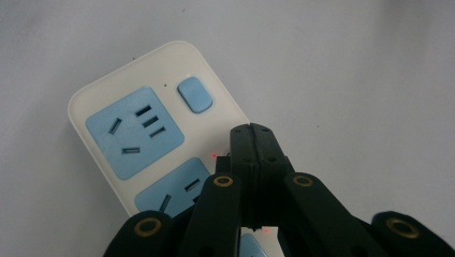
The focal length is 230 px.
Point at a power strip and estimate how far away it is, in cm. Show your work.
Position in the image: (156, 115)
Edge pixels: (101, 169), (226, 91)
Apparent span = √((226 − 101)² + (169 − 91)²) = 147 px
True span ≈ 6.9 cm
Distance from the camera = focal length × true span ÷ apparent span = 230 × 6.9 ÷ 147 = 10.8 cm
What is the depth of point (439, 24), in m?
0.186
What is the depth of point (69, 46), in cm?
14.4
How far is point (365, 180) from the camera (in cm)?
15.0
